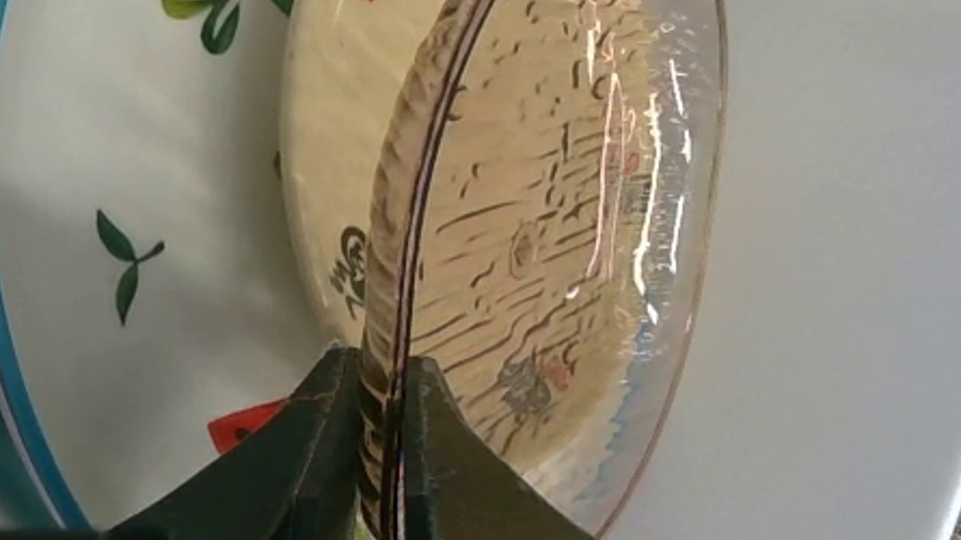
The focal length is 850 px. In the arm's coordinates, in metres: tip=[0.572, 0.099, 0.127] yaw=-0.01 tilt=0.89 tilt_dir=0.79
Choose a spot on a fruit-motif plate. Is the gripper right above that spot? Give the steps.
Fruit-motif plate: pixel (143, 307)
Spot straight below the gripper: (299, 324)
Offset right in the image ≈ -0.032 m
Offset up in the image ≈ 0.013 m
Image right, in the arm's axes = (cos(yaw), sin(yaw)) = (cos(-0.01), sin(-0.01)) = (1.000, -0.010)
Image up, in the arm's axes = (-sin(yaw), cos(yaw)) = (0.010, 1.000)
Move = offset right * image right + offset up * image up = -0.032 * (1.000, -0.010) + 0.013 * (0.010, 1.000) = (-0.032, 0.013) m
Goal = tip + move = (0.572, 0.099) + (-0.032, 0.013) = (0.540, 0.112) m
Distance to move = sqrt((-0.032)^2 + 0.013^2) = 0.035 m
Lined up (within 0.02 m)? 0.035 >= 0.02, so no
